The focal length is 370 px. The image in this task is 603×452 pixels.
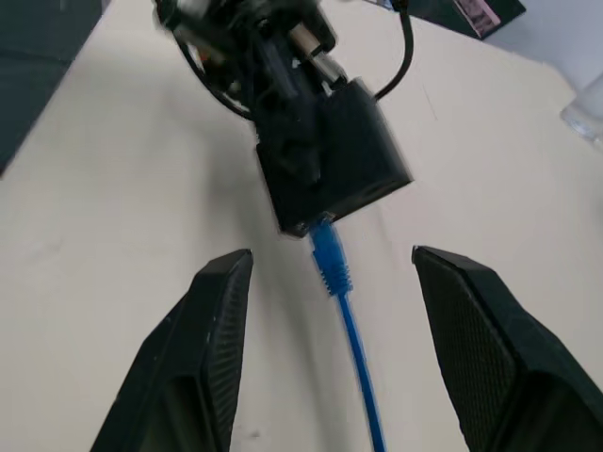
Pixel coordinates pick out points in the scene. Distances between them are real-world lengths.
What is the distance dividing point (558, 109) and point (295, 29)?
0.760 metres

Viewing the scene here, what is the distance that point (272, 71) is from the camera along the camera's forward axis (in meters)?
0.157

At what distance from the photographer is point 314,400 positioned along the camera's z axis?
0.662 feet

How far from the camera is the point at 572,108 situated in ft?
1.857

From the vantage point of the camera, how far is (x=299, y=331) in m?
0.222

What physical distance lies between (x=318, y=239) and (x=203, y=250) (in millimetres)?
96

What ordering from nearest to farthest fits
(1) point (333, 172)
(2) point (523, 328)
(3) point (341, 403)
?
(2) point (523, 328), (1) point (333, 172), (3) point (341, 403)

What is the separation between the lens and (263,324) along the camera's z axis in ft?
0.715

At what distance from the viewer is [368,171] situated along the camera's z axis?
145mm

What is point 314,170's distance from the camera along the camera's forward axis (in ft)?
0.498

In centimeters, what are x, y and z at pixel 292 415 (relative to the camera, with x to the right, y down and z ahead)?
(-0.2, 10.0, 19.4)

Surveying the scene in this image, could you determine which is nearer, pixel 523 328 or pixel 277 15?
pixel 523 328

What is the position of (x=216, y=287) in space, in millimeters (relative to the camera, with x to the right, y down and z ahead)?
(-16, 12, 74)

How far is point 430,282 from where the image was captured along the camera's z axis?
93mm

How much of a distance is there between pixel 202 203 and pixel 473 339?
0.211 meters

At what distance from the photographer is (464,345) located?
2.88 inches

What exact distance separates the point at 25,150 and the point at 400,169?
234 mm

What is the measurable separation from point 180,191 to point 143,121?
0.236 ft

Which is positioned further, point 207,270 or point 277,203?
point 277,203

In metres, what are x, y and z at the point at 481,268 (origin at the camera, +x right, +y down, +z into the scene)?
(0.039, 0.009, 0.078)

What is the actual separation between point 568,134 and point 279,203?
0.703 metres

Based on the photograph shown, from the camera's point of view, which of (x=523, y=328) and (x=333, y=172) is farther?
(x=333, y=172)

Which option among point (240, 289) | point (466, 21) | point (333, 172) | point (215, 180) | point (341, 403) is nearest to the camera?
point (240, 289)
